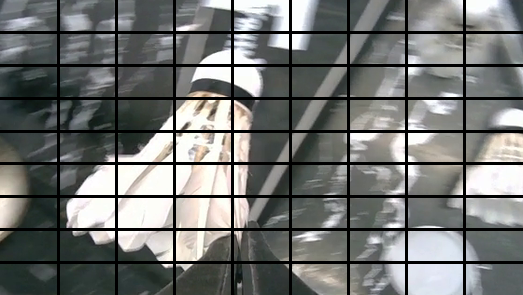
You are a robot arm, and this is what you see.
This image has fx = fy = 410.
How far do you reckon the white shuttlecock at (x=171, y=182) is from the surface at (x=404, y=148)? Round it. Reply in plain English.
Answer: The segment joining the white shuttlecock at (x=171, y=182) and the surface at (x=404, y=148) has a length of 28 cm.
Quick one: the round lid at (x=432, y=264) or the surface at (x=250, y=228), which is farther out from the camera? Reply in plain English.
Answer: Measured from the camera, the farther of the surface at (x=250, y=228) and the round lid at (x=432, y=264) is the round lid at (x=432, y=264).
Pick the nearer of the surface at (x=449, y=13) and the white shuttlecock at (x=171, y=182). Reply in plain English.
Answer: Looking at the surface at (x=449, y=13) and the white shuttlecock at (x=171, y=182), the camera sits closer to the white shuttlecock at (x=171, y=182).
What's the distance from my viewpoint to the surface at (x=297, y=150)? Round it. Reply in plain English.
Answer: The depth of the surface at (x=297, y=150) is 36 cm.
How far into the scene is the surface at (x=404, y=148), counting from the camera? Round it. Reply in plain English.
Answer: Relative to the camera, the surface at (x=404, y=148) sits at a depth of 35 cm.
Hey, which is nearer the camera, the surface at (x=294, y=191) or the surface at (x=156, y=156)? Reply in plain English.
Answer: Comparing the surface at (x=294, y=191) and the surface at (x=156, y=156), the smaller distance from the camera belongs to the surface at (x=156, y=156).
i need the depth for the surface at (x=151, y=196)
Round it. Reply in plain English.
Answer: The camera depth at the surface at (x=151, y=196) is 12 cm.
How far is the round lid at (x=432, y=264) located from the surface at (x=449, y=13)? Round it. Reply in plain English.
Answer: The vector from the round lid at (x=432, y=264) to the surface at (x=449, y=13) has a length of 20 cm.
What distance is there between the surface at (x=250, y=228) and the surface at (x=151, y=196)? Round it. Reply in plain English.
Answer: Going straight from the surface at (x=250, y=228) to the surface at (x=151, y=196) covers 3 cm.
